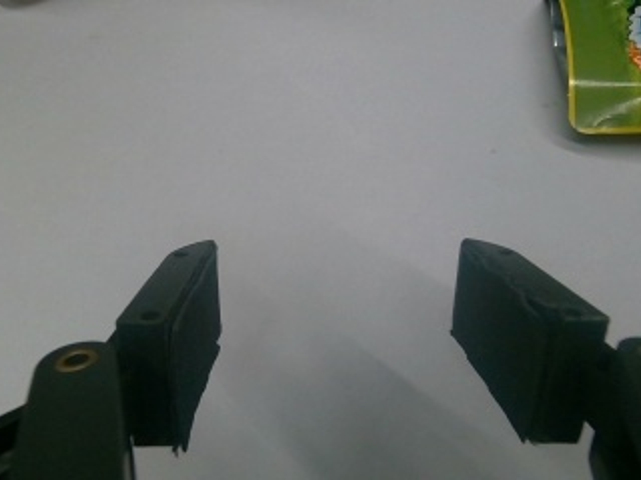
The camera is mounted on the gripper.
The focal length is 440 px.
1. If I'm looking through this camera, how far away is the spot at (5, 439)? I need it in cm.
~5.8cm.
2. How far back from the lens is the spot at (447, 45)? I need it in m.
~0.231m.
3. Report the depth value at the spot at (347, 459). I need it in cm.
~11.0cm.
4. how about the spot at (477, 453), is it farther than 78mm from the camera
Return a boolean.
True
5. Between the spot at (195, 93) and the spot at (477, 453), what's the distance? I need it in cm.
~18.7cm.
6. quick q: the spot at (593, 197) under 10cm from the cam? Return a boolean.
False
